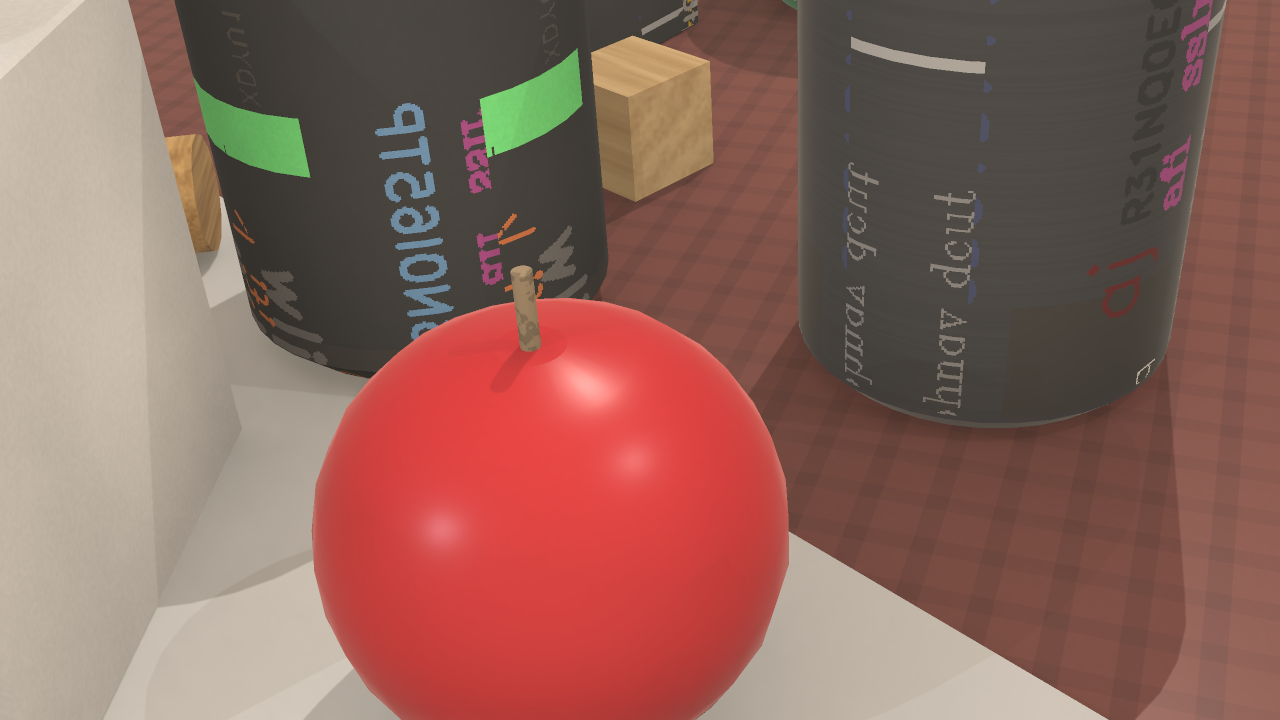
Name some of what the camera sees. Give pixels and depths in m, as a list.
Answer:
- block (651,116): 0.315 m

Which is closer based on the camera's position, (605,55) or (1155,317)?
(1155,317)

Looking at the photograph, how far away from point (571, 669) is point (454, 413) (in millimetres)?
31

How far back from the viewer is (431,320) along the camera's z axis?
0.253 m

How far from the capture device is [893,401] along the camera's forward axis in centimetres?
24.5

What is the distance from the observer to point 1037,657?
0.661 feet

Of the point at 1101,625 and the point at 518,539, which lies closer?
the point at 518,539

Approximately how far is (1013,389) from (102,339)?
13.9cm

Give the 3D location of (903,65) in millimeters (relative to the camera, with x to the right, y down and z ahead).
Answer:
(38, -43, 212)

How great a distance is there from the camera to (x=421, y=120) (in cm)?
23.3

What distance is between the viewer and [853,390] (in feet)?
0.843

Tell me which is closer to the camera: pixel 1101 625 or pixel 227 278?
pixel 1101 625

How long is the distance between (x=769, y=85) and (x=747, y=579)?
224mm

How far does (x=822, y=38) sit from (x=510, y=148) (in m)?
0.055

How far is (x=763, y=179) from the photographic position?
1.072ft

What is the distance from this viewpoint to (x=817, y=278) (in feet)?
0.817

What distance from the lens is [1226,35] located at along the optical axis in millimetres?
379

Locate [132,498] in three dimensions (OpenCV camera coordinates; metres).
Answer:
(-0.074, 0.020, 0.211)
